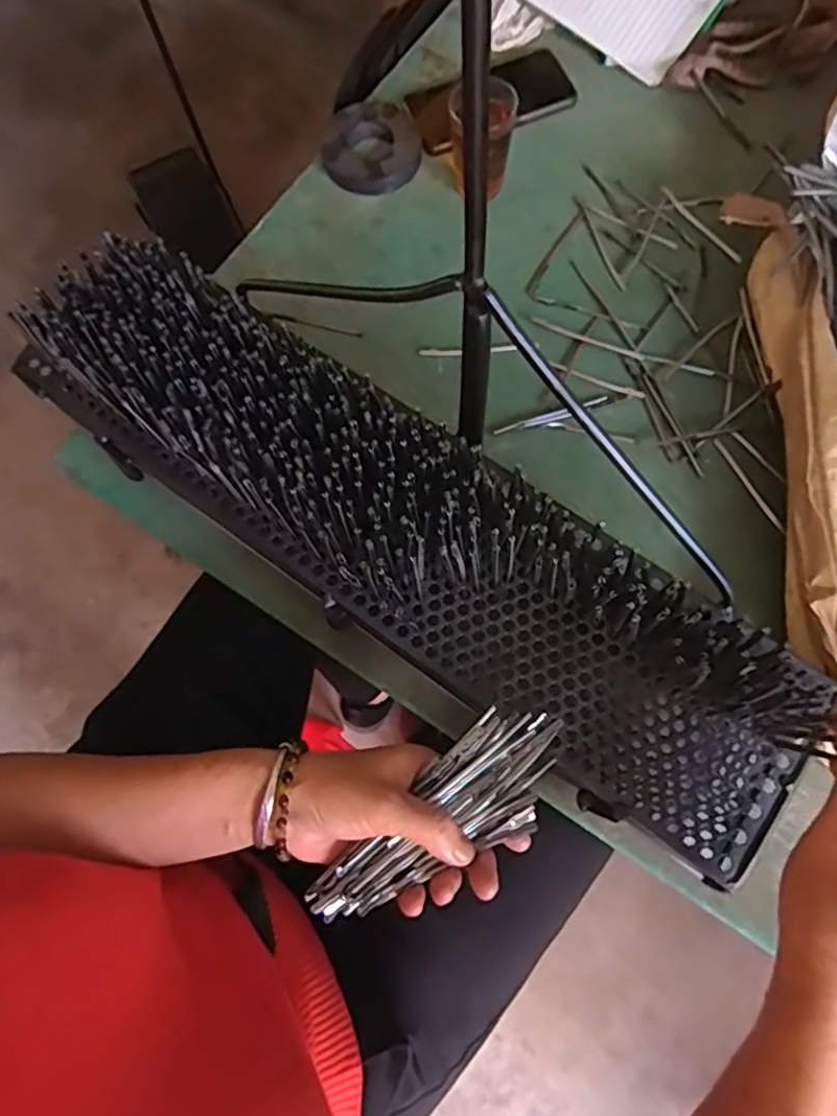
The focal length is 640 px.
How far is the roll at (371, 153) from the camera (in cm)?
61.6
